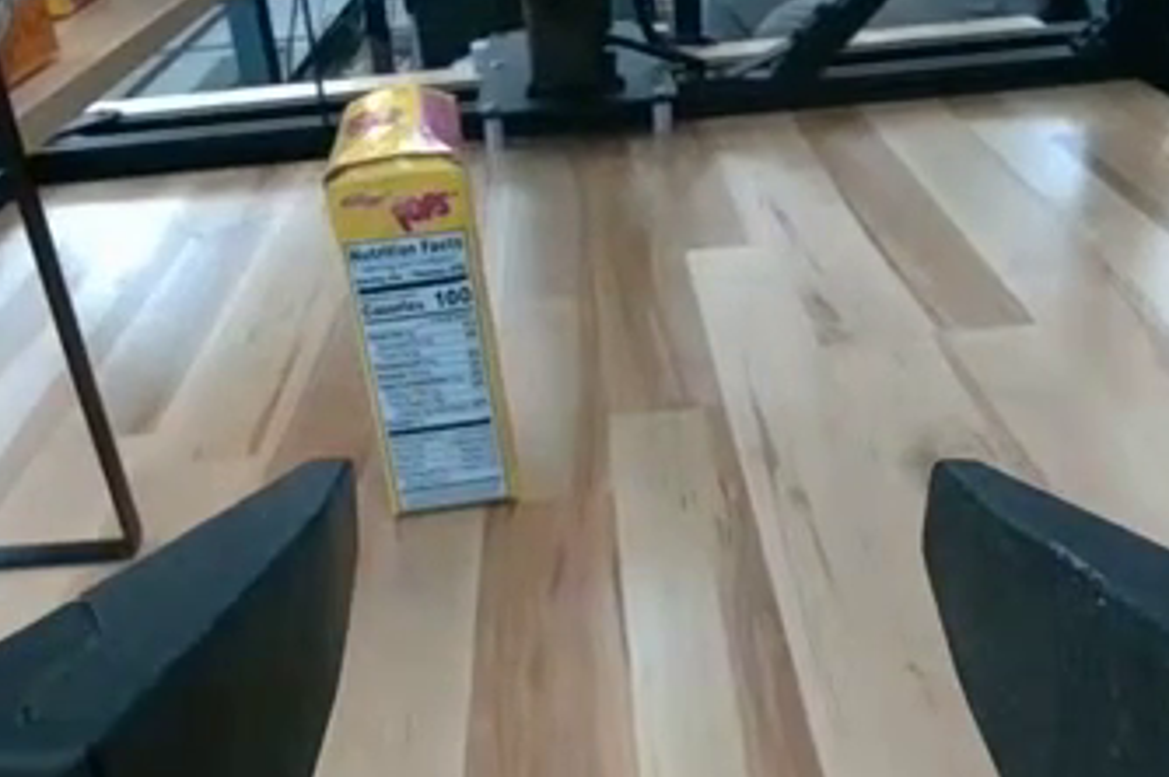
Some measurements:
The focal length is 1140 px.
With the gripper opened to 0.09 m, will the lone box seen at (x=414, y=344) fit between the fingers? yes
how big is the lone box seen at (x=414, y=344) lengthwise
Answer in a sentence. It's 0.139 m long.
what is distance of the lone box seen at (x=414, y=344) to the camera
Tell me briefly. 0.352 m or so.
